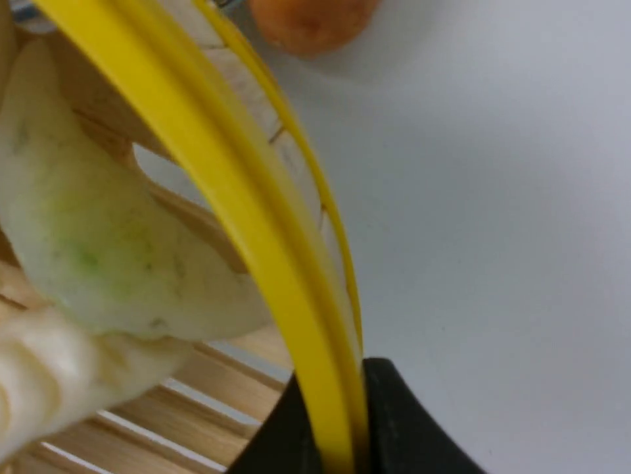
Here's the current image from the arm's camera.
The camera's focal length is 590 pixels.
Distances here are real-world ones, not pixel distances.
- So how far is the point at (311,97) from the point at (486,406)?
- The distance separating the point at (311,97) and the point at (486,406) is roughly 175 mm.
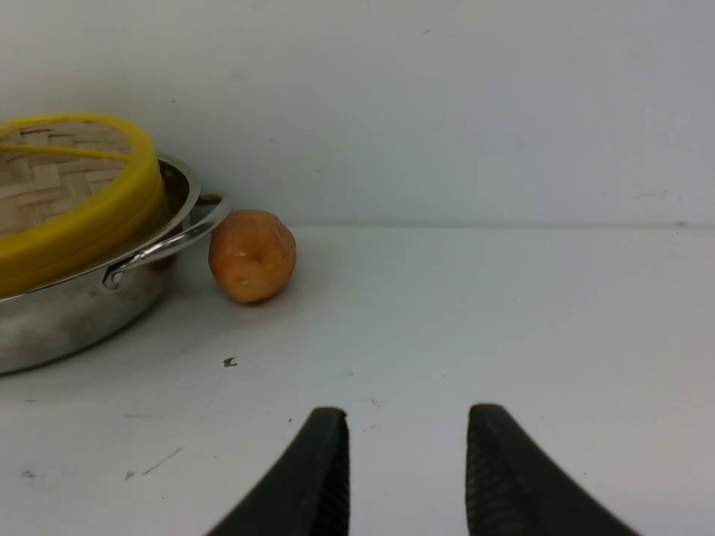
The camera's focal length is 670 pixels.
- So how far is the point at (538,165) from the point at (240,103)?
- The distance separating the point at (538,165) and the point at (240,103) is roughly 258 mm.
